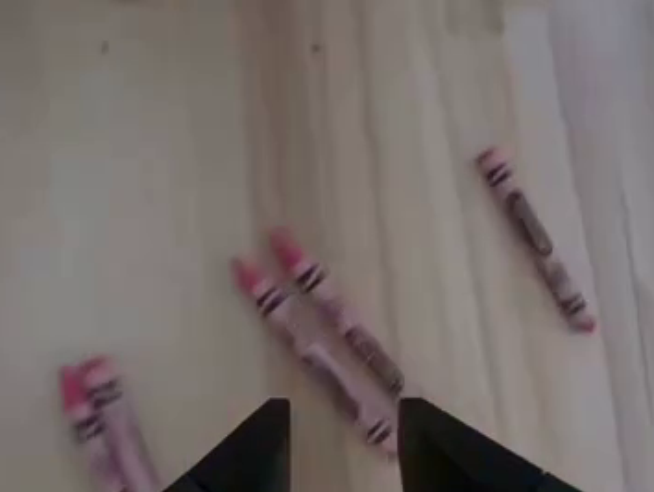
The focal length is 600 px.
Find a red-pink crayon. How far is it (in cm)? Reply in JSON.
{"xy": [494, 165], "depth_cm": 24.5}
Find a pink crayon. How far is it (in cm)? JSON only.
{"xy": [374, 418], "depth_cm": 21.9}
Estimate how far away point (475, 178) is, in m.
0.243
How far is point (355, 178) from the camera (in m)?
0.229
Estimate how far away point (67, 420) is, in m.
0.193
